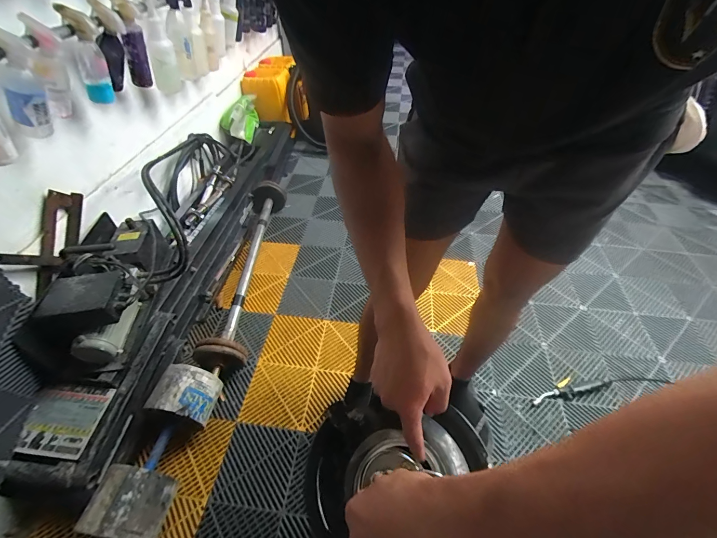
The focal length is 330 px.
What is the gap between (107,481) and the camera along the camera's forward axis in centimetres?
74.3

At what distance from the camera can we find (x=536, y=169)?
47.5cm

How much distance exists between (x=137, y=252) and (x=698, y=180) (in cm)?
266.0

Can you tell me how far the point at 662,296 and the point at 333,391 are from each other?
1.41m

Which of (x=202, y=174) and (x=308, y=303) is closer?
(x=308, y=303)

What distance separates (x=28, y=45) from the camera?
0.71 metres

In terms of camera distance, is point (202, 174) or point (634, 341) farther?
point (202, 174)

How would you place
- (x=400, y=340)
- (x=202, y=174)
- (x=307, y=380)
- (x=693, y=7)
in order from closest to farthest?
1. (x=693, y=7)
2. (x=400, y=340)
3. (x=307, y=380)
4. (x=202, y=174)

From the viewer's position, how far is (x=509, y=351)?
3.853 feet

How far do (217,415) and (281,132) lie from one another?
61.08 inches

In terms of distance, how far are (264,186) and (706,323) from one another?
6.539 feet

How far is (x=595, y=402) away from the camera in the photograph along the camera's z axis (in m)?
1.06

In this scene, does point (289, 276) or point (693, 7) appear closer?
point (693, 7)

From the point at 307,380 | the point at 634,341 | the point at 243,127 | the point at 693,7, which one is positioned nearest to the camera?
the point at 693,7

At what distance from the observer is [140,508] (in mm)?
723

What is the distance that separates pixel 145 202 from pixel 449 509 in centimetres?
143.8

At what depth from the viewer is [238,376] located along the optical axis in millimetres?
1099

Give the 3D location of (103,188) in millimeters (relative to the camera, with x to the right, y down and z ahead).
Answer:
(-831, -263, 1072)

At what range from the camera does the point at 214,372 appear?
0.99 meters

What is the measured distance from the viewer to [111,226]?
1.15 metres

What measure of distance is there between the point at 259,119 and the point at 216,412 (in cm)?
160.2

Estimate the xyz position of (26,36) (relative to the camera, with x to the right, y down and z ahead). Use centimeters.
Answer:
(-73.2, -51.2, 72.5)

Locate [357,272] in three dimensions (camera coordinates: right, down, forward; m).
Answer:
(-0.003, 0.017, 1.420)
